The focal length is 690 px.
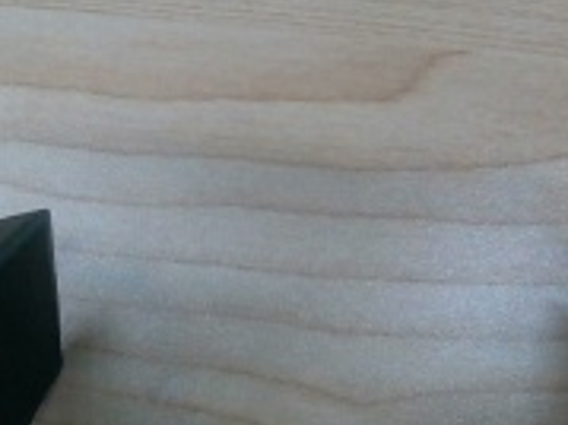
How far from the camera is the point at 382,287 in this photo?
142 mm

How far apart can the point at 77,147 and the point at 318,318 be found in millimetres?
67

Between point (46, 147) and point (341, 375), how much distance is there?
8.3cm

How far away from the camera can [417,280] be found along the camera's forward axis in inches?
5.63

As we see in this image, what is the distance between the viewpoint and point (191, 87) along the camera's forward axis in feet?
0.535

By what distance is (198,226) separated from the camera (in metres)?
0.147

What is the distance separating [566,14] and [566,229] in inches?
2.37

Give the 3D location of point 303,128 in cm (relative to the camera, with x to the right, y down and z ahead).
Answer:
(0.4, -1.9, 15.9)

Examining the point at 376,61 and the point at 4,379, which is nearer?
the point at 4,379

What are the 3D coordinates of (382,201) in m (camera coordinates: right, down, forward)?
(0.021, -0.002, 0.151)

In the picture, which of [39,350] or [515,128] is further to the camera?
[515,128]

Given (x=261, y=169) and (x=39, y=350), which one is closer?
(x=39, y=350)

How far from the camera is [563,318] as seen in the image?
0.140 m

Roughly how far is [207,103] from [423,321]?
7.0 cm

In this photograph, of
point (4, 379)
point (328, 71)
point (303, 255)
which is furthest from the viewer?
point (328, 71)

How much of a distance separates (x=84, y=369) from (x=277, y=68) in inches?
3.23

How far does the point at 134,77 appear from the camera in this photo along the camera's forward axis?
0.538ft

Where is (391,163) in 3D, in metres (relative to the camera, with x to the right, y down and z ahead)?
(0.024, -0.011, 0.155)

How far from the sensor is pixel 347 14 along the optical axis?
0.568 feet

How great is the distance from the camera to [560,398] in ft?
0.437

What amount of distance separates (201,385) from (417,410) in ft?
0.136

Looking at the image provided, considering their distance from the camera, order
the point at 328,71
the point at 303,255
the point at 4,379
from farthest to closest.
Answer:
1. the point at 328,71
2. the point at 303,255
3. the point at 4,379

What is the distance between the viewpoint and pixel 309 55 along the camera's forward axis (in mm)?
168
